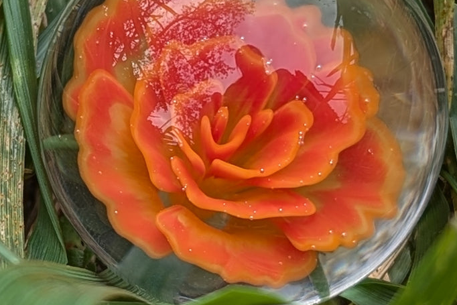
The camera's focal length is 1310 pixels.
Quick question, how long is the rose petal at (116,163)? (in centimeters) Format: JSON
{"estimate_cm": 1.6}
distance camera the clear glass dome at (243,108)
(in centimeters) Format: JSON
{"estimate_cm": 10.9}
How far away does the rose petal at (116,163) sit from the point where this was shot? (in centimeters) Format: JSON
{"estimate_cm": 11.1}
